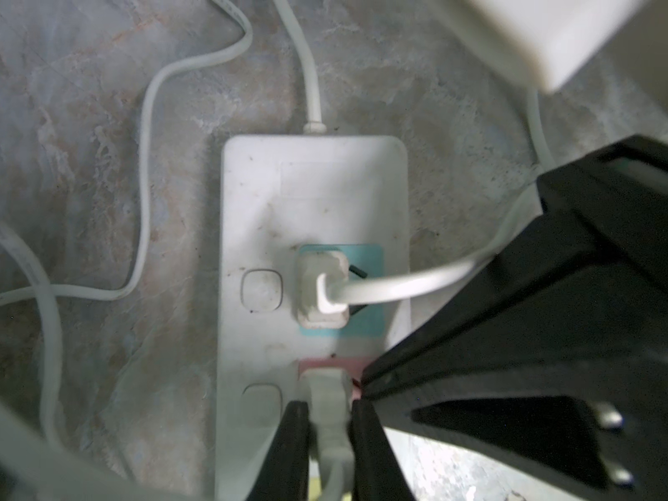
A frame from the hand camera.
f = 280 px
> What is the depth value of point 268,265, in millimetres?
113 millimetres
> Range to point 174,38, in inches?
5.6 inches
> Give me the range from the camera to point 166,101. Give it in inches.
5.6 inches
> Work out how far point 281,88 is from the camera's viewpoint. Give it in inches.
5.7 inches
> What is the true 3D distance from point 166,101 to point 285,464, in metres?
0.158 metres
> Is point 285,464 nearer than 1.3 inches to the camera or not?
No
